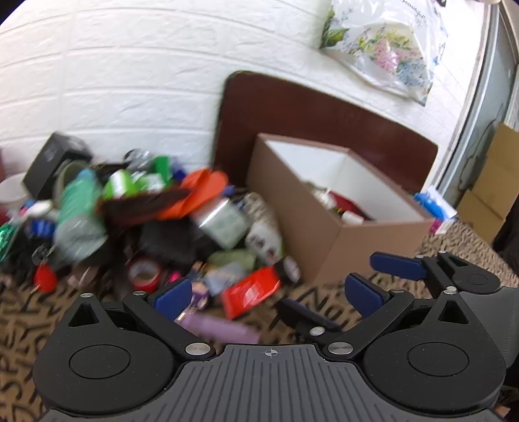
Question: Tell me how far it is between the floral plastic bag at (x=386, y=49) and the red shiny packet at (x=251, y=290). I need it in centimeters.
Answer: It comes to 60.9 cm.

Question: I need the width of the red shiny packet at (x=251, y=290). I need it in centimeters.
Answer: roughly 3.8 cm

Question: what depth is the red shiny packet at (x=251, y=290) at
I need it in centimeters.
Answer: The red shiny packet at (x=251, y=290) sits about 29.5 cm away.

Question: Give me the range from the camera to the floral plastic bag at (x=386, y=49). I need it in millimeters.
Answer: Around 431 mm.

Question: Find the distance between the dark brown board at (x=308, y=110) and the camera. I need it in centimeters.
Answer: I'd say 49.8 cm.

